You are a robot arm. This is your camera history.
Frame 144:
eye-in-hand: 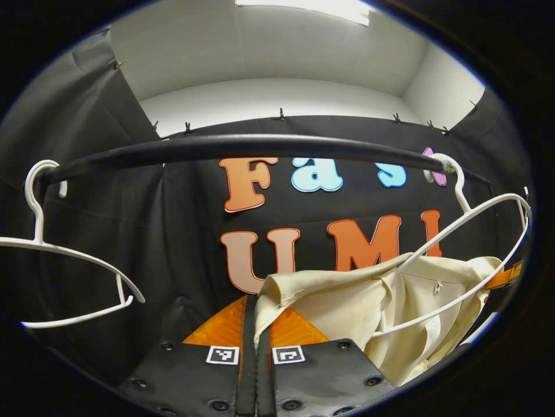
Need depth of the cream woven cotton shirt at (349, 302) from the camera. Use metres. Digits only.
0.171

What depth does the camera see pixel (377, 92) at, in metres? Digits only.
1.504

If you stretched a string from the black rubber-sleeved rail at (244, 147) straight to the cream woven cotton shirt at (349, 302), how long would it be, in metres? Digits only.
0.199

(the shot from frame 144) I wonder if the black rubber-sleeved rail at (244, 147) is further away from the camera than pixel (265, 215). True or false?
False.

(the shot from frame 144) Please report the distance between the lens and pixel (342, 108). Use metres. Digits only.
1.333

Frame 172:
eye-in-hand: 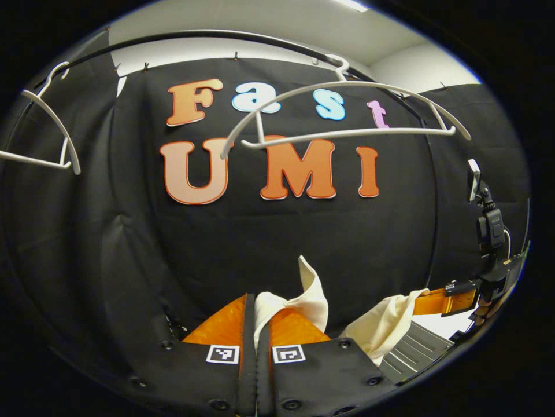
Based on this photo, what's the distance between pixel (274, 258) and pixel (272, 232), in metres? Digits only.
0.137

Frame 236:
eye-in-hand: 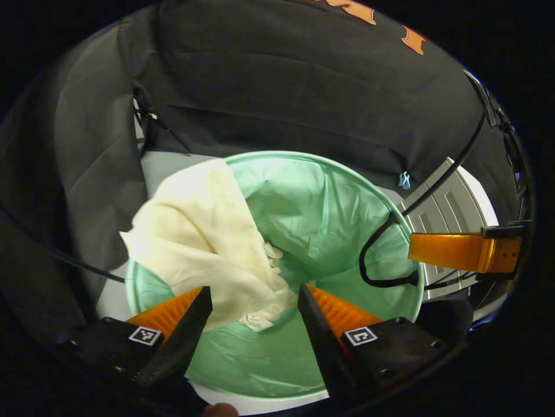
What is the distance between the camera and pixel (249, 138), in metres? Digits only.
0.888

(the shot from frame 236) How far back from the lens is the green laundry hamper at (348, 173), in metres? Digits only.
0.307

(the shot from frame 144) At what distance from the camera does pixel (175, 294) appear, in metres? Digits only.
0.604

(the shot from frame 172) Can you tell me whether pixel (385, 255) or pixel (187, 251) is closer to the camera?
pixel (187, 251)

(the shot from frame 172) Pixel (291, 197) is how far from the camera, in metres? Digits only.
0.770

